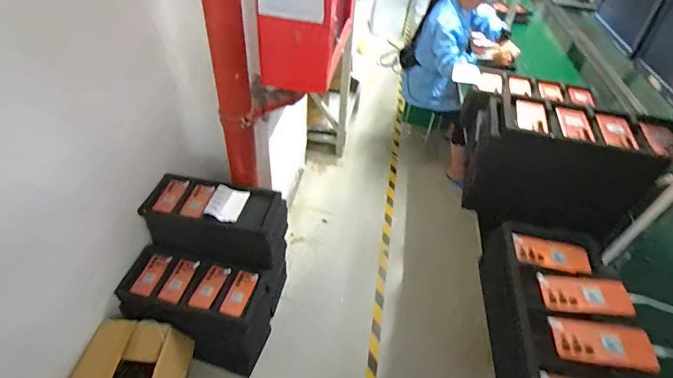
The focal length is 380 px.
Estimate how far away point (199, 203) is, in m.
1.46
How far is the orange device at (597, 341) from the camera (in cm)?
75.0
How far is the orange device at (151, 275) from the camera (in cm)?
138.5
